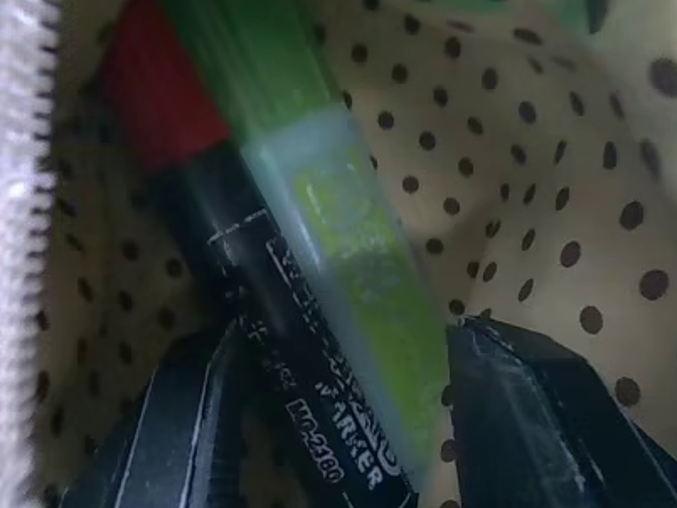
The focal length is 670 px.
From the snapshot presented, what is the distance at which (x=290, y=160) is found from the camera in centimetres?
10.8

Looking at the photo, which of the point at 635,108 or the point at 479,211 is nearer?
the point at 635,108

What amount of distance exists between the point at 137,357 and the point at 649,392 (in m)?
0.075

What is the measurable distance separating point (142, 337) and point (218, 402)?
0.042 m

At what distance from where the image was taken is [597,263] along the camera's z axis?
0.092 metres

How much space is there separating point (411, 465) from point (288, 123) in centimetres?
5.8

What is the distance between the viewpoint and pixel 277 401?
0.104m

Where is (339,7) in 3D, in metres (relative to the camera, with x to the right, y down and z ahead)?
(0.000, -0.040, 0.109)

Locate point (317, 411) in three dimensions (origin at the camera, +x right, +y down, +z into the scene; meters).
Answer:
(-0.003, 0.025, 0.103)

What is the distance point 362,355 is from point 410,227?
25 millimetres

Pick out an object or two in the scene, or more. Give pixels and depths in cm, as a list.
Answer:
- red cap (159, 84): 10.3 cm
- light green marker (310, 177): 10.8 cm

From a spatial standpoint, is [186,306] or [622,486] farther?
[186,306]

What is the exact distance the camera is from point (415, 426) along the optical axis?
106 millimetres

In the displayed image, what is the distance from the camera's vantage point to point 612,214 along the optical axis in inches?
3.56

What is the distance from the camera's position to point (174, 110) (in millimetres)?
104

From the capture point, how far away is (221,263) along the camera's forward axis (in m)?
0.103

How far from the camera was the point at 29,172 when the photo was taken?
5.8 centimetres
